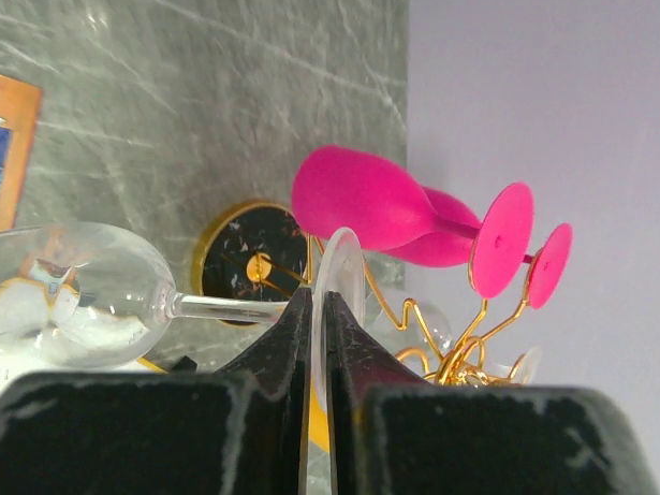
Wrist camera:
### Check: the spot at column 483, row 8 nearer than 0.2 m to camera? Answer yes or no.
no

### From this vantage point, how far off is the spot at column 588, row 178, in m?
0.485

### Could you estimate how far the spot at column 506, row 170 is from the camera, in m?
0.555

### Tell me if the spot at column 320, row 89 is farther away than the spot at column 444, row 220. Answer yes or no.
yes

